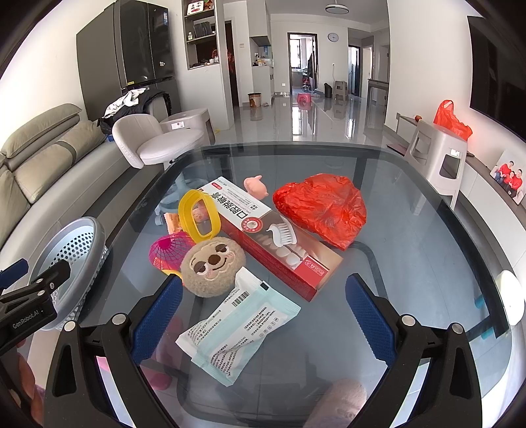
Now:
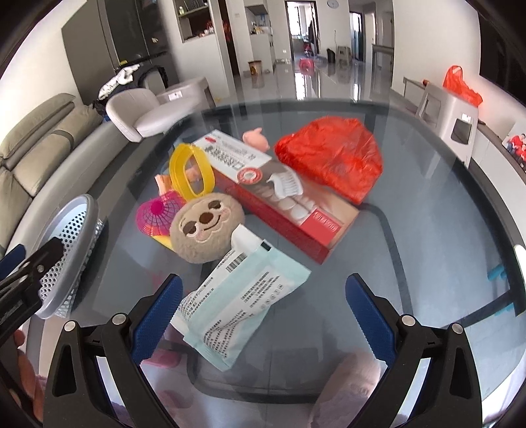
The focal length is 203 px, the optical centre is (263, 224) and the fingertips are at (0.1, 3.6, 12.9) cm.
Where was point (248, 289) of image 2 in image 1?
[250, 320]
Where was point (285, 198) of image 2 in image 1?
[282, 246]
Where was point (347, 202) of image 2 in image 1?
[334, 250]
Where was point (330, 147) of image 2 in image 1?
[322, 202]
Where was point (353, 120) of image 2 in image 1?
[343, 178]
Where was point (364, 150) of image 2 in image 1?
[350, 204]
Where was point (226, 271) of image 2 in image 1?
[232, 305]
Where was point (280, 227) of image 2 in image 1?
[277, 270]
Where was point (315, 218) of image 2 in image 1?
[306, 264]
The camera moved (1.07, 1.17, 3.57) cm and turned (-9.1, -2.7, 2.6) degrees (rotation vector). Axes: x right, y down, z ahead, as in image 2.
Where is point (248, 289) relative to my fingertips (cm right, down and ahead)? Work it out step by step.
Match in image 1: (250, 320)
Lens distortion: small
With the camera's turn undone = (250, 320) rotated by (9.1, 2.7, -2.6) degrees = (263, 283)
Parallax in x = 263 − 248 = 15 px
Pixels from centre = 263 − 263 = 0 px
Depth = (focal length × move right − pixels from centre × move ahead) / parallax = (203 × 1.07 − 0 × 3.57) / 15 = (217.21 − 0) / 15 = 217.21 / 15 = 14.5 cm
Right of the camera ≈ -1.1 cm
Down from the camera ≈ 4.8 cm
Offset = (right, down, depth) − fingertips = (-1.1, 4.8, 14.5) − (0.1, 3.6, 12.9) = (-1.2, 1.2, 1.6) cm
Between the fingers? maybe
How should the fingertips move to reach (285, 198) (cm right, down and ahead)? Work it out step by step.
Match in image 1: (282, 246)
Lens distortion: small
With the camera's turn undone = (282, 246) rotated by (9.1, 2.7, -2.6) degrees = (292, 213)
Parallax in y = 213 − 198 = 15 px
Pixels from centre = 213 − 224 = -11 px
Depth = (focal length × move down − pixels from centre × move ahead) / parallax = (203 × 1.17 − (-11) × 3.57) / 15 = (237.51 − (-39.27)) / 15 = 276.78 / 15 = 18.5 cm
Right of the camera = (x − centre x) × depth / focal length = (285 − 263) × 18.5 / 203 = 2.0 cm
Down from the camera = (y − centre y) × depth / focal length = (198 − 224) × 18.5 / 203 = -2.4 cm
Offset = (right, down, depth) − fingertips = (2.0, -2.4, 18.5) − (0.1, 3.6, 12.9) = (1.9, -6.0, 5.6) cm
Between the fingers? no
